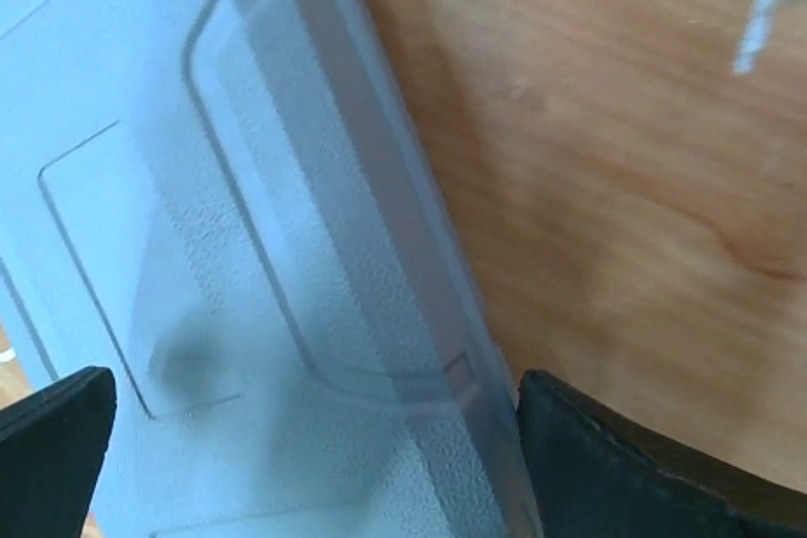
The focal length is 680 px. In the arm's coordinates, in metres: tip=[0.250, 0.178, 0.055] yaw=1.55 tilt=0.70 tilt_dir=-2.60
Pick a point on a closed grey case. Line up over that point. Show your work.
Closed grey case: pixel (226, 268)
Going straight down, the gripper lands at: (313, 386)
Offset right in the image ≈ -0.017 m
Offset up in the image ≈ 0.027 m
Image right, in the arm's axes = (cos(yaw), sin(yaw)) = (cos(1.55), sin(1.55)) = (0.021, 1.000)
Image up, in the arm's axes = (-sin(yaw), cos(yaw)) = (-1.000, 0.021)
Move = offset right · image right + offset up · image up = -0.017 · (0.021, 1.000) + 0.027 · (-1.000, 0.021) = (-0.027, -0.016) m
New position = tip + move = (0.250, 0.178) + (-0.027, -0.016) = (0.223, 0.162) m
Distance to move = √((-0.027)² + (-0.016)²) = 0.031 m
Lined up already (within 0.02 m)? 0.031 ≥ 0.02, so no
